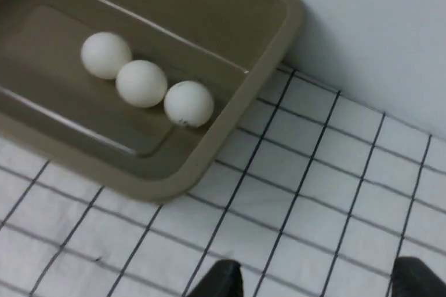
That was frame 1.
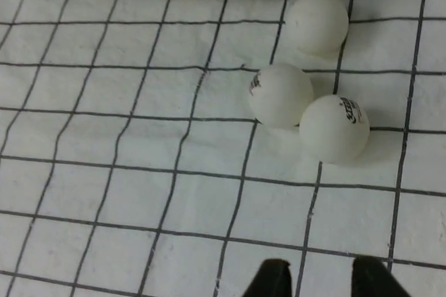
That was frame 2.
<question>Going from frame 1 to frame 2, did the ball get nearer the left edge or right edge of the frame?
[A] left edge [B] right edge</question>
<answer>B</answer>
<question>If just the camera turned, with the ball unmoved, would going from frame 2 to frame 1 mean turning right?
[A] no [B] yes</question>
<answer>B</answer>
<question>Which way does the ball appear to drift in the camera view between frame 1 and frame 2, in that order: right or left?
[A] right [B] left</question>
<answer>A</answer>
